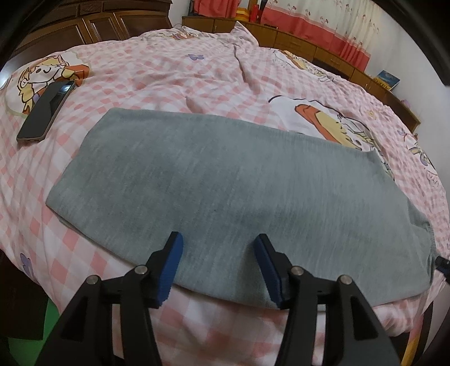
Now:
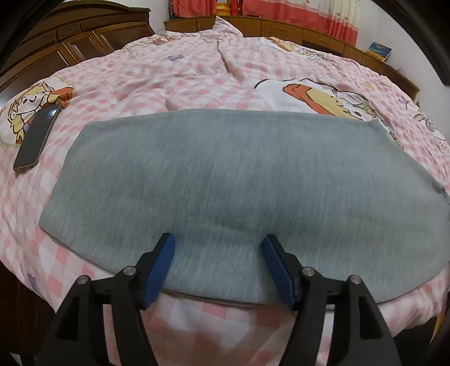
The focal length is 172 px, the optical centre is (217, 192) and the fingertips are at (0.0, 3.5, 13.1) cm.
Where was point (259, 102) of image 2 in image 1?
[275, 119]
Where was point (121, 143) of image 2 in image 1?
[148, 134]
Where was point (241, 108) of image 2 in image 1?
[259, 122]
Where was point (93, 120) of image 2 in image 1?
[113, 104]
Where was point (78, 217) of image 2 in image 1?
[93, 200]
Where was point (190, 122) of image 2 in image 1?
[219, 129]
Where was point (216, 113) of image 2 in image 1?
[241, 124]
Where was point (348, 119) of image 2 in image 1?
[349, 148]
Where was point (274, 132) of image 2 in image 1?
[290, 151]
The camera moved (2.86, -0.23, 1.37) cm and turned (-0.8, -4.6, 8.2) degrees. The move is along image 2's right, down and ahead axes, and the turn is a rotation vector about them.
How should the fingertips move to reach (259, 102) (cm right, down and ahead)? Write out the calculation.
Match in image 1: (275, 119)
Lens distortion: noticeable, but triangulation still works here
Corrected for the turn = (275, 119) rotated by (0.8, 4.6, -8.2) degrees = (279, 105)
Disparity in x = 279 - 259 = 20 px
Pixels from centre = 279 - 217 = 62 px
Depth = (focal length * move right - pixels from centre * move ahead) / disparity = (172 * 2.86 - 62 * 1.37) / 20 = (491.92 - 84.94) / 20 = 406.98 / 20 = 20.3 cm
Right of the camera: about 5.5 cm
Down from the camera: about -11.9 cm
From the fingertips = (right, down, depth) - fingertips = (5.5, -11.9, 20.3) - (0.0, 3.5, 13.1) = (5.5, -15.4, 7.2) cm
Would the fingertips close on that exact spot? no
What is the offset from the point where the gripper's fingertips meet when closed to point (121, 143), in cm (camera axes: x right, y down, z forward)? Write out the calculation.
Match in image 1: (148, 134)
Lens distortion: too large to triangulate
Depth: about 13.7 cm
Right of the camera: about -8.9 cm
Down from the camera: about -4.5 cm
From the fingertips = (right, down, depth) - fingertips = (-8.9, -4.5, 13.7) - (0.0, 3.5, 13.1) = (-8.9, -8.0, 0.6) cm
Would the fingertips close on that exact spot? no
